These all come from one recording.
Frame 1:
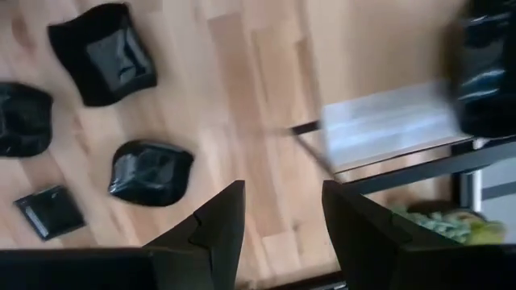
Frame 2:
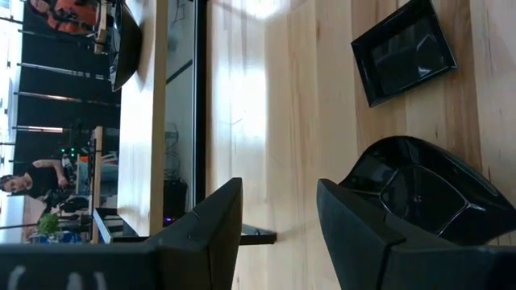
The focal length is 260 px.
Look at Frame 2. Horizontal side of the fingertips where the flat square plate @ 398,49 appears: right
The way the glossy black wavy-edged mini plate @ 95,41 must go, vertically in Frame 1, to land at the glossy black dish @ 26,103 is down.
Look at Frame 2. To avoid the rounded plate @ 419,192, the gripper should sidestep left.
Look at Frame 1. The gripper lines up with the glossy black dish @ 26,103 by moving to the left.
